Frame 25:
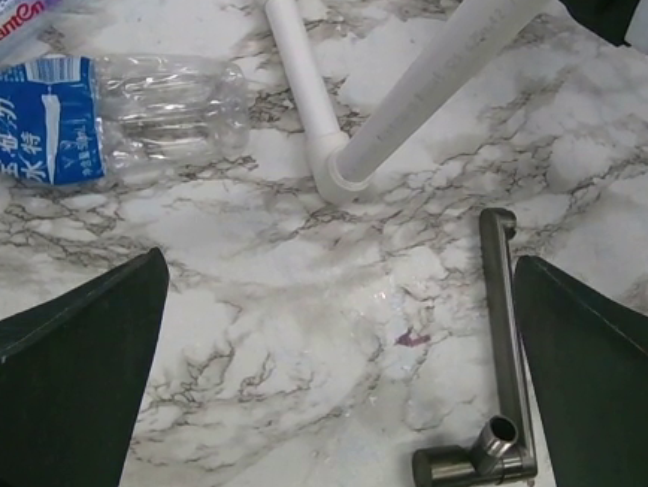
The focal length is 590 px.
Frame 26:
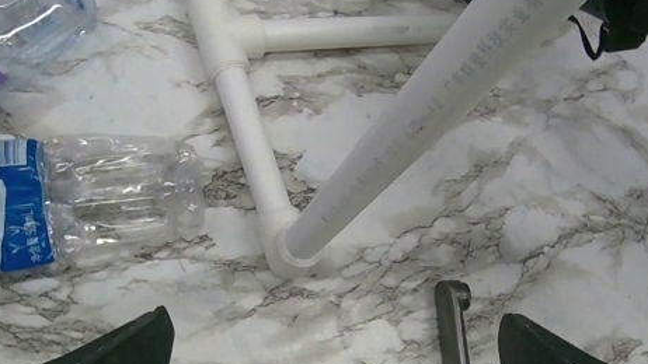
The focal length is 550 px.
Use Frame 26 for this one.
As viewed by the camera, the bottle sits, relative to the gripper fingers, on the left.
